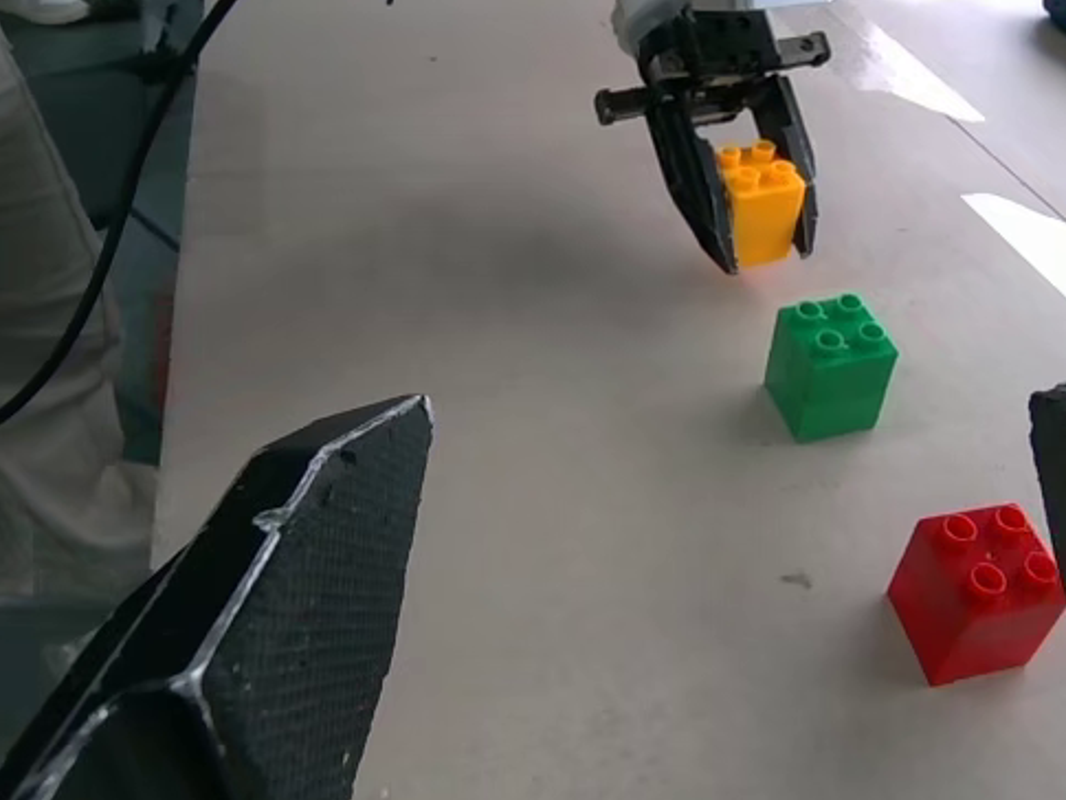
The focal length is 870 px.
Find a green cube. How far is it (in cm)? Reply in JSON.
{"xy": [831, 365], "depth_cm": 26.2}
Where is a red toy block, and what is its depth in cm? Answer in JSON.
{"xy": [976, 598], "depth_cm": 20.4}
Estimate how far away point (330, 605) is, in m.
0.07
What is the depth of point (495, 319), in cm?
32.5
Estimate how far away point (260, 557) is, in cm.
6.4
